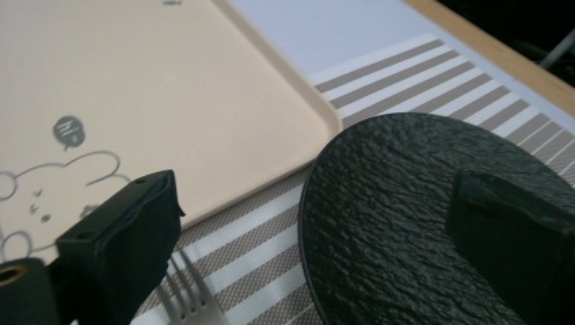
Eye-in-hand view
**Depth estimate for the point at (285, 98), please.
[A] 0.047 m [B] 0.259 m [C] 0.082 m [D] 0.146 m**
B

**Depth estimate for the point at (221, 53), please.
[A] 0.283 m [B] 0.082 m [C] 0.152 m**
A

**Depth estimate for the point at (391, 161), please.
[A] 0.218 m [B] 0.125 m**
A

